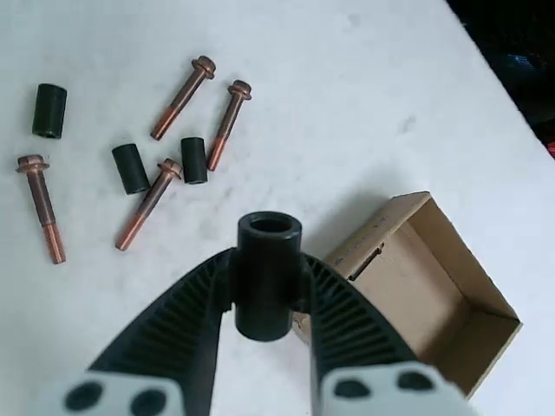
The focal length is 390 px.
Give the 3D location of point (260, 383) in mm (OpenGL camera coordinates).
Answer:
(-19, -140, -314)

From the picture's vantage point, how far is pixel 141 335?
9.2cm

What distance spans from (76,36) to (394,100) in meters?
0.268

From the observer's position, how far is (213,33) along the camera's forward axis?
318mm

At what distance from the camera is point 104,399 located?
7.2 centimetres

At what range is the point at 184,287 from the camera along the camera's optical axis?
0.364 ft

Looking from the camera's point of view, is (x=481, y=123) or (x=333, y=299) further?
(x=481, y=123)

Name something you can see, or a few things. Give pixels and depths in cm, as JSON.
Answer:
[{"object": "open cardboard box", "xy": [434, 278], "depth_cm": 37.2}, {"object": "upright black sleeve", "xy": [266, 287], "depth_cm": 12.3}]

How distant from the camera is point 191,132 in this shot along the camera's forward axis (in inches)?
12.16

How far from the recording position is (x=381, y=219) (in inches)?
13.24

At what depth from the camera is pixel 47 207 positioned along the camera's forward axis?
27.0cm

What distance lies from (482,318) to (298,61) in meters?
0.297

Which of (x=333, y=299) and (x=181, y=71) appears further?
(x=181, y=71)

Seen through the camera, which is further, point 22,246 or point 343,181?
point 343,181

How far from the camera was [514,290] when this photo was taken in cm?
39.8

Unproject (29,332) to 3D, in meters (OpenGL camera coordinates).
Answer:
(-0.175, -0.085, -0.268)

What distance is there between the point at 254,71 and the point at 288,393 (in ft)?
0.873
